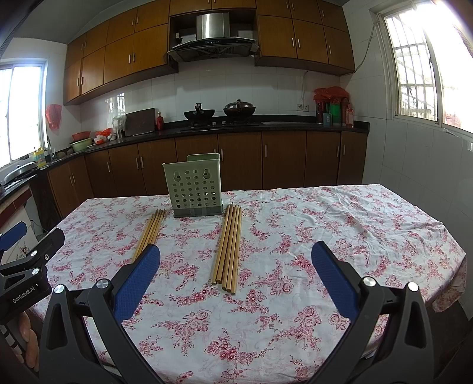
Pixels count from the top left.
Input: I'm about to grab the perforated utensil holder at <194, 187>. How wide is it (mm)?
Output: 124
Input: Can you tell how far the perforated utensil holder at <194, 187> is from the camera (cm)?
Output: 40.8
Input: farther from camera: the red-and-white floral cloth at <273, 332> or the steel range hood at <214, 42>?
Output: steel range hood
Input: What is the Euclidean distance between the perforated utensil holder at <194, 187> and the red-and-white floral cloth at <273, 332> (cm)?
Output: 33.0
